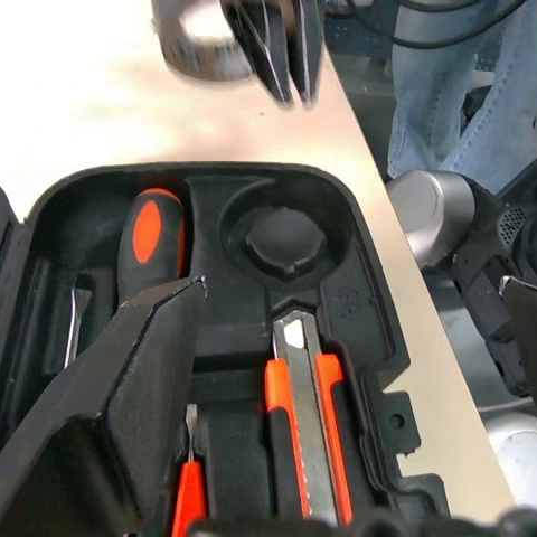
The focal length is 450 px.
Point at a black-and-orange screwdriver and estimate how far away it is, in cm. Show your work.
Pixel: (152, 237)
Endpoints: (120, 246), (182, 246)
Size in pixels = 182 - 120 = 62 px
True size ≈ 2.5 cm
Depth = focal length × true size / size in pixels = 450 × 2.5 / 62 = 18.1 cm
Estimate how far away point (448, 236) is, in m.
0.393
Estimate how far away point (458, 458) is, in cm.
17.4
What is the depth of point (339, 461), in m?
0.147
